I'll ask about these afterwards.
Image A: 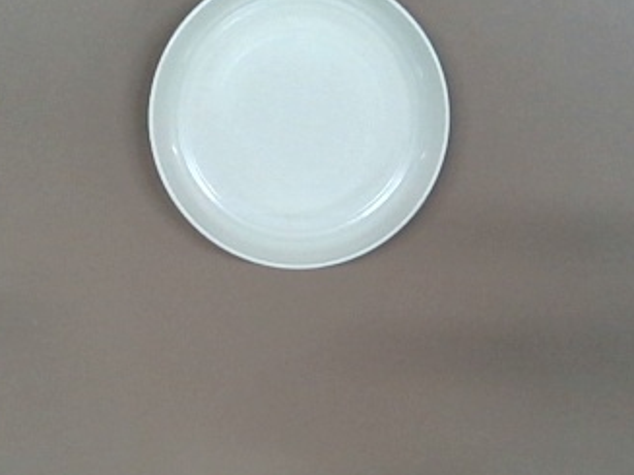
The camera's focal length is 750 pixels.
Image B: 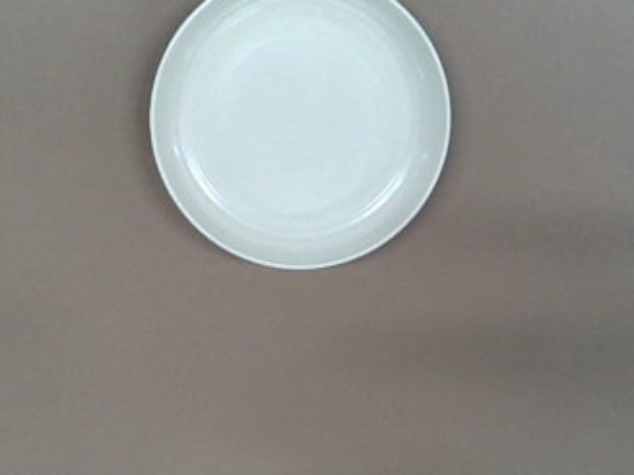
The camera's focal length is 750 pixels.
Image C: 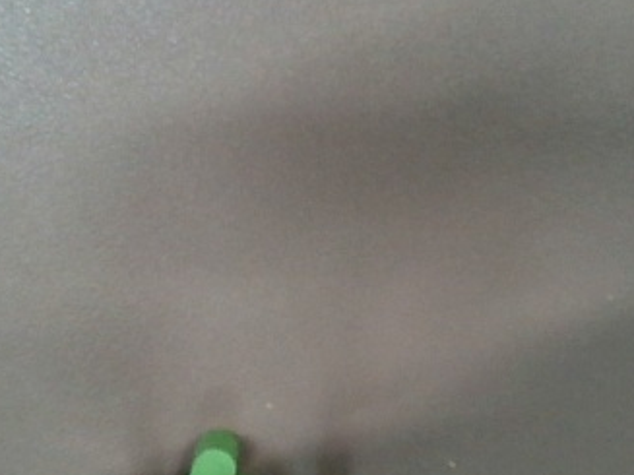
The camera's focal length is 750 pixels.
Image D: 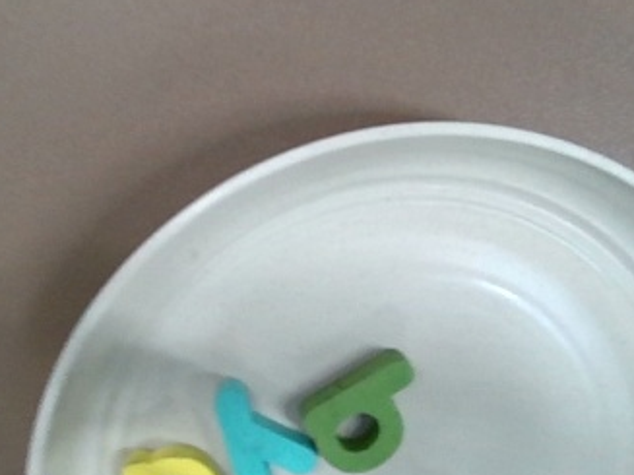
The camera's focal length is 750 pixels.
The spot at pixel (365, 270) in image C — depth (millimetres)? Approximately 144 mm.
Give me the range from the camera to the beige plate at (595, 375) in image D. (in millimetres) It's 210 mm away.
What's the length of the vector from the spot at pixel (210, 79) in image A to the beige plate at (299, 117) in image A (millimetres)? About 65 mm.
